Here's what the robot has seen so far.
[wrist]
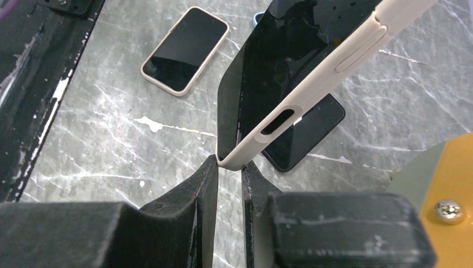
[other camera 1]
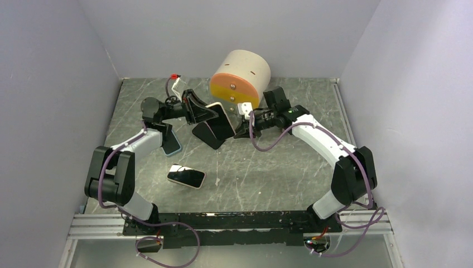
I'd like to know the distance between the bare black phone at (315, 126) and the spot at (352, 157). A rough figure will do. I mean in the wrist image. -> 79 mm
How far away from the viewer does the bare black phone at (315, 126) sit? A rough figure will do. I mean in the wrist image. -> 371 mm
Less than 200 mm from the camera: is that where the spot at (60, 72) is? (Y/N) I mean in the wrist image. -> N
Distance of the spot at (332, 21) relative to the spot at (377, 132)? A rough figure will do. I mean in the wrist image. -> 375 mm
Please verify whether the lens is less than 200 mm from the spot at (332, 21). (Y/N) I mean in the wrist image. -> Y
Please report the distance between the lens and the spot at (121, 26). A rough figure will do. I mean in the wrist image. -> 376 mm
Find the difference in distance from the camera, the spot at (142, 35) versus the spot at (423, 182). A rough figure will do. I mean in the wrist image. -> 87 mm
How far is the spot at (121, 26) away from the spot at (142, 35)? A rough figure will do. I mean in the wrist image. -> 35 mm
